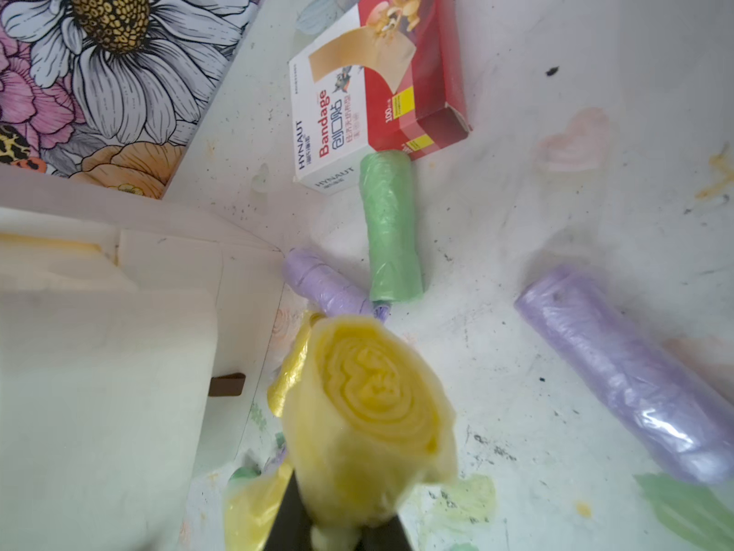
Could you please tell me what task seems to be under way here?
The gripper seems to be picking up or moving a yellow roll, perhaps to tidy the items on the table.

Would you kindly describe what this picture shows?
A gripper holds a yellow roll above a pale, marked surface with green and purple rolls, a red and white box, a white object and a colourful floral print.

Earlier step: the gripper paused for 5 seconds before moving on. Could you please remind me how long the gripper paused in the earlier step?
The gripper paused for 5 seconds.

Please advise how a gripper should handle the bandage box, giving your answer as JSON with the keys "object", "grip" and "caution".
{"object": "bandage box", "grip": "hold it gently by two opposite sides", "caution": "avoid squeezing hard, as the cardboard could crush"}

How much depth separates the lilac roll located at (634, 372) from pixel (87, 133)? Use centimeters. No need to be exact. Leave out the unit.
26

